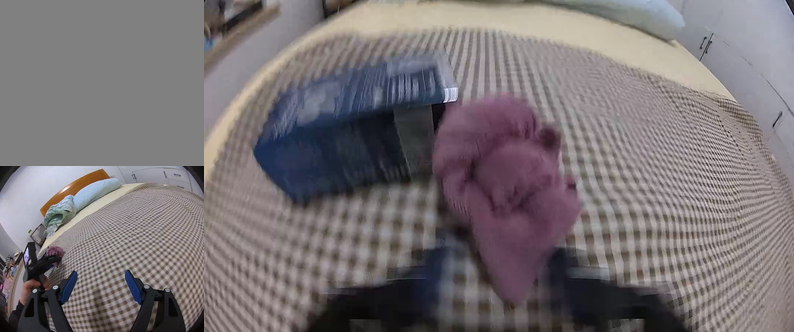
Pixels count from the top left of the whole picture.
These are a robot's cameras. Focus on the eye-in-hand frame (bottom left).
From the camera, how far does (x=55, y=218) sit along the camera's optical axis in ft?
2.722

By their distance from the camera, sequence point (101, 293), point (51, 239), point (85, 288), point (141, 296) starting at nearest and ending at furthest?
1. point (141, 296)
2. point (101, 293)
3. point (85, 288)
4. point (51, 239)

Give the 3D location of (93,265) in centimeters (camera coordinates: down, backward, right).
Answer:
(3.9, -21.6, -2.3)

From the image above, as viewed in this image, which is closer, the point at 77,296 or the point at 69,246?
the point at 77,296

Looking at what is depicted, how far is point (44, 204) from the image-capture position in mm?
1225

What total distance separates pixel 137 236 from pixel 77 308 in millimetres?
246

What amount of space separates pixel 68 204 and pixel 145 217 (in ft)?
3.082

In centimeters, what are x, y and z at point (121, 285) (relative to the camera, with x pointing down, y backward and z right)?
(6.9, -14.5, 4.0)

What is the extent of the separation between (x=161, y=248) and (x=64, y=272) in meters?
0.312

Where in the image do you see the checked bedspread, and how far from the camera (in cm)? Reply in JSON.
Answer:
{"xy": [140, 242], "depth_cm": 18.7}

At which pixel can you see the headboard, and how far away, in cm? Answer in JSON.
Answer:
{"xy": [76, 186], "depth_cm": 120.6}

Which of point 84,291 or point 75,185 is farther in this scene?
point 75,185

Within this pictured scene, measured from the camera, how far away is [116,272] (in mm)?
169

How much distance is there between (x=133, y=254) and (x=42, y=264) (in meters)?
0.274

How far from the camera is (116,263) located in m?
0.185

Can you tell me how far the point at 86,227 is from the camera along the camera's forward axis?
42.0 cm

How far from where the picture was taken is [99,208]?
57.8 cm

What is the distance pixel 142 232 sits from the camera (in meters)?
0.204

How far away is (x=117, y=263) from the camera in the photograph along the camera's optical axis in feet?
0.601
